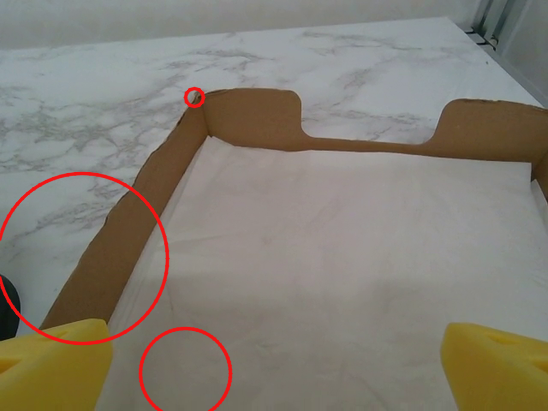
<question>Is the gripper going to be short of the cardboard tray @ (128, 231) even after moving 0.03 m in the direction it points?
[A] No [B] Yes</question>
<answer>B</answer>
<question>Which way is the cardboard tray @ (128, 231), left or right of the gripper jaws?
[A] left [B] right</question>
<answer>A</answer>
